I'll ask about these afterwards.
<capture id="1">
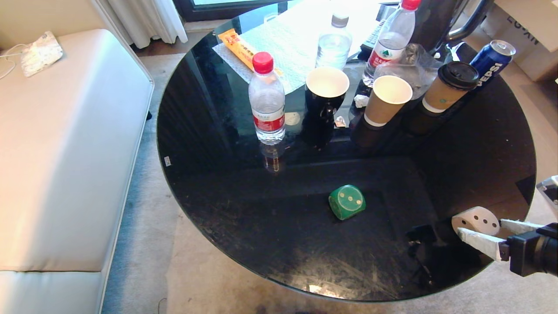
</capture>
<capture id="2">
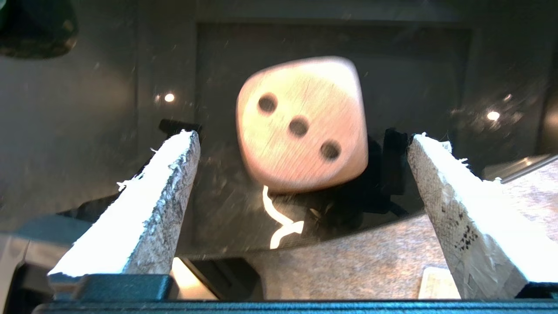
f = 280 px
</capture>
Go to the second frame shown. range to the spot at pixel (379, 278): 0.60 metres
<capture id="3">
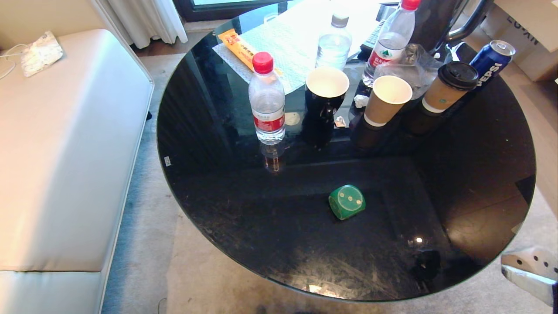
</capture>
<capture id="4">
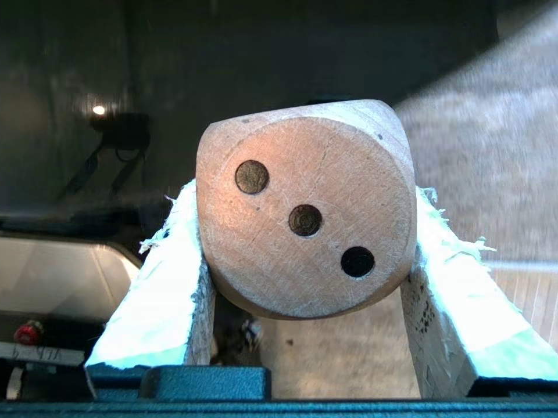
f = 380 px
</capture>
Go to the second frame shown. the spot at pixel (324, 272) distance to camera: 0.62 metres
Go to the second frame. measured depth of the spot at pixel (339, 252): 0.61 metres
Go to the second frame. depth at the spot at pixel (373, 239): 0.59 metres
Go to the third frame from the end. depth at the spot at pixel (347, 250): 0.60 metres
